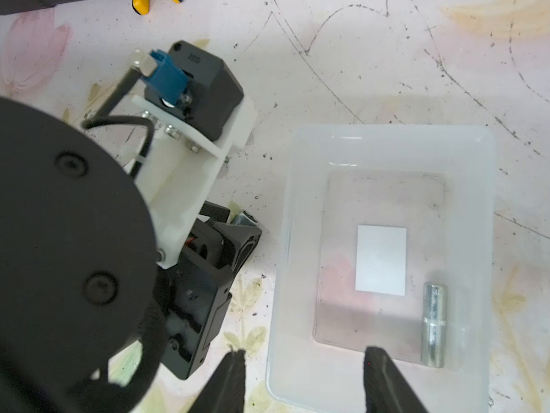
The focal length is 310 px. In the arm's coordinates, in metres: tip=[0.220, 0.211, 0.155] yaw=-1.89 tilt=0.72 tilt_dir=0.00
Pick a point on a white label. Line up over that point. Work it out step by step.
White label: pixel (381, 259)
Spot straight below the gripper: (353, 305)
Gap right in the image ≈ 0.022 m
Gap up in the image ≈ 0.033 m
Image right, in the arm's axes = (cos(yaw), sin(yaw)) = (cos(-1.89), sin(-1.89)) = (-0.314, -0.949)
Image up, in the arm's axes = (-sin(yaw), cos(yaw)) = (0.949, -0.314)
Move = gap right * image right + gap up * image up = 0.022 * (-0.314, -0.949) + 0.033 * (0.949, -0.314) = (0.024, -0.031) m
Target = tip + move = (0.220, 0.211) + (0.024, -0.031) = (0.244, 0.180) m
Length of the move = sqrt(0.024^2 + (-0.031)^2) = 0.039 m
Lined up before the move (within 0.02 m)? 0.039 >= 0.02, so no
